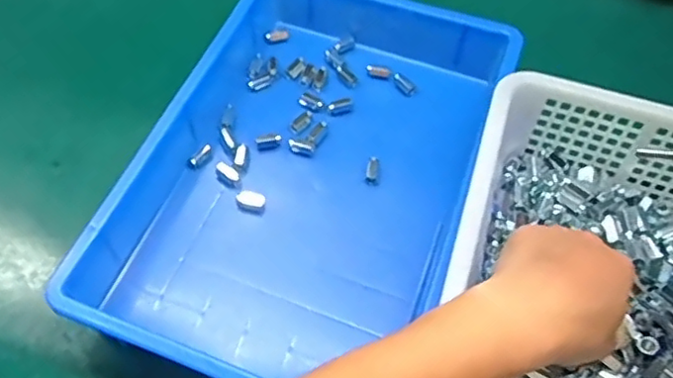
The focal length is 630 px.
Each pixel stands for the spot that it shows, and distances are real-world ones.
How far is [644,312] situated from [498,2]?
15.65 inches

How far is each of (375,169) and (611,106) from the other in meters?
0.185

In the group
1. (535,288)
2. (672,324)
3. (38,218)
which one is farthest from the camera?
(38,218)

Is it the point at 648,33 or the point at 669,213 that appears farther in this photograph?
the point at 648,33

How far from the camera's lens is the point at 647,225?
0.504 m

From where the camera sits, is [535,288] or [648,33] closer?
[535,288]

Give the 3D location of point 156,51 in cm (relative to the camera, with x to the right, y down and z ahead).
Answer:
(-18.5, -14.1, 63.2)

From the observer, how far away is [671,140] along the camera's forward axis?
48.9 cm

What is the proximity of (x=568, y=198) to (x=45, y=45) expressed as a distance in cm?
53.3

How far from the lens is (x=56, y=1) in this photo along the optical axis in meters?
0.653

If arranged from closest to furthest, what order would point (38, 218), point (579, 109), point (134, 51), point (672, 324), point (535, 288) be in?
point (535, 288), point (672, 324), point (579, 109), point (38, 218), point (134, 51)

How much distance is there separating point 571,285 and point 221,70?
0.338 meters

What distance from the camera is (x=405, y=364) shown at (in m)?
0.322

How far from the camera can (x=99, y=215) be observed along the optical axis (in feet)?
1.501

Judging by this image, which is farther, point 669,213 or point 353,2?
point 353,2

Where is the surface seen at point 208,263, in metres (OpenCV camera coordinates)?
(-0.102, 0.059, 0.496)

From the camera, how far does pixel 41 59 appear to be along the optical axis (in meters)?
0.641

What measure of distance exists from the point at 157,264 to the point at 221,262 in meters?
0.050

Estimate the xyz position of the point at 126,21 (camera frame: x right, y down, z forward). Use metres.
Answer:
(-0.226, -0.180, 0.659)

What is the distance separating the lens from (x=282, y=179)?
0.526 meters

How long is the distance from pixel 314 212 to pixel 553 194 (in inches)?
7.39

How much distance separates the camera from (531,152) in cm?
52.5

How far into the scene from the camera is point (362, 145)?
0.545m
